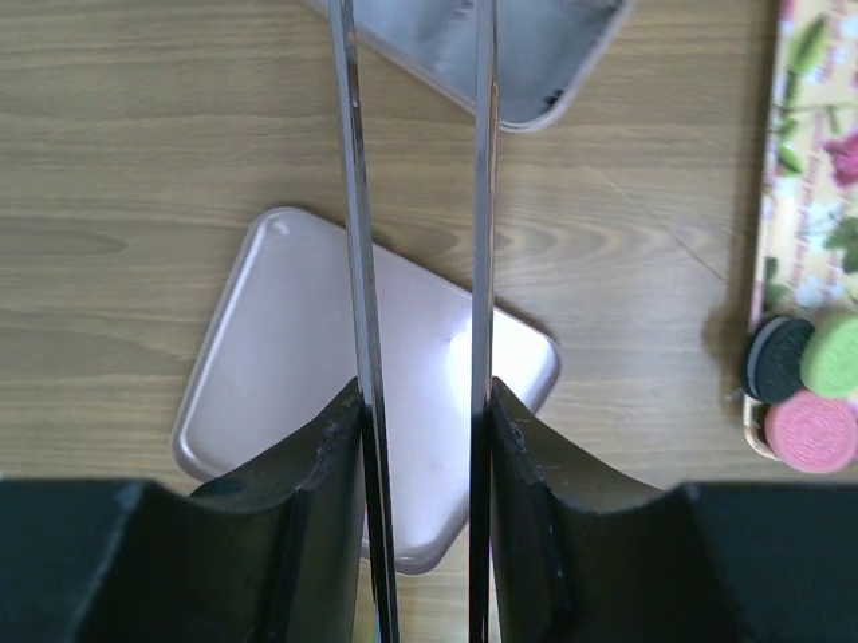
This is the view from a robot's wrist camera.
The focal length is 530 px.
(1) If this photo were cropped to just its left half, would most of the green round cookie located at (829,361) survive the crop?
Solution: No
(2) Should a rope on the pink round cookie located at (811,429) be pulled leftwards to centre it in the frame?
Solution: Yes
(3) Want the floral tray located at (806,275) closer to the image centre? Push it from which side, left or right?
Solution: Right
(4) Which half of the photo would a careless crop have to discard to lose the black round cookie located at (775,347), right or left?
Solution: Right
